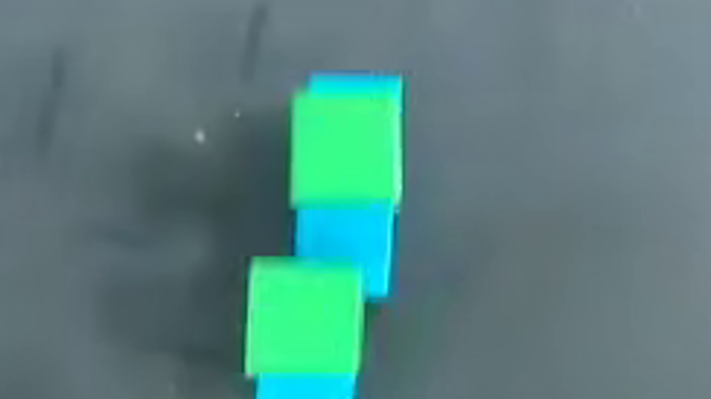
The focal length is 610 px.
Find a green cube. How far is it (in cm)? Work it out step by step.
Location: (307, 301)
Endpoints: (249, 317), (362, 317)
Size in pixels = 362 − 249 = 113 px
Real size ≈ 3.1 cm
Depth = focal length × real size ÷ size in pixels = 610 × 3.1 ÷ 113 = 16.7 cm
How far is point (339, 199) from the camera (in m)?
0.164
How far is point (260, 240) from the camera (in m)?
0.226
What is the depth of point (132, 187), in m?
0.233
